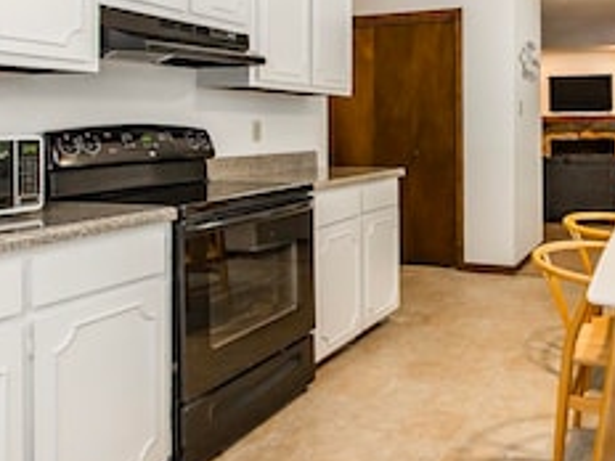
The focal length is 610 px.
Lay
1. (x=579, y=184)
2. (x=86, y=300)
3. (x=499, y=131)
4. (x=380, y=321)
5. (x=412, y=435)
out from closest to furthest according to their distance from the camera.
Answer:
(x=86, y=300) → (x=412, y=435) → (x=380, y=321) → (x=499, y=131) → (x=579, y=184)

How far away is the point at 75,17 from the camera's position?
85.8 inches

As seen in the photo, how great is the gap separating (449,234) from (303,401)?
7.79 feet

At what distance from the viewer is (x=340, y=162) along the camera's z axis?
17.5ft

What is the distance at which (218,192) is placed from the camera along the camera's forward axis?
2602 mm

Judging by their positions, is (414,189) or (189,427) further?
(414,189)

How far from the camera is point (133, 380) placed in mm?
2162

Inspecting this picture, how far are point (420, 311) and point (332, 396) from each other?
1.20 metres

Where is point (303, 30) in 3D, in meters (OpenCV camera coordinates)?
(0.00, -1.05, 3.19)

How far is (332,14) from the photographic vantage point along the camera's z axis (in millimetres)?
3388

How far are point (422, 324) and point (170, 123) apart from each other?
1.75m

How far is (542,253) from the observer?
2004 mm

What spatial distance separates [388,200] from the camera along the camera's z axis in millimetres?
3492

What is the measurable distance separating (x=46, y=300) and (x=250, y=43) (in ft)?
4.88

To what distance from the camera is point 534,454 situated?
2138 mm

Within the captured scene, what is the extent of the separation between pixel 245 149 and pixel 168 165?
59 cm

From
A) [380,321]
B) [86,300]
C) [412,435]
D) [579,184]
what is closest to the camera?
[86,300]

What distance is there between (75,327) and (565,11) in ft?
19.3

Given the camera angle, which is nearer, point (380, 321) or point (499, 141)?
point (380, 321)

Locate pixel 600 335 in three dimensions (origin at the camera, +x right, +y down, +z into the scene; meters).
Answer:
(0.98, 0.36, 1.94)

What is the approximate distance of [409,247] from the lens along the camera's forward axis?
504 cm

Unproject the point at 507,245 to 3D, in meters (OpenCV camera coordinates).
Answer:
(1.55, 0.12, 4.53)
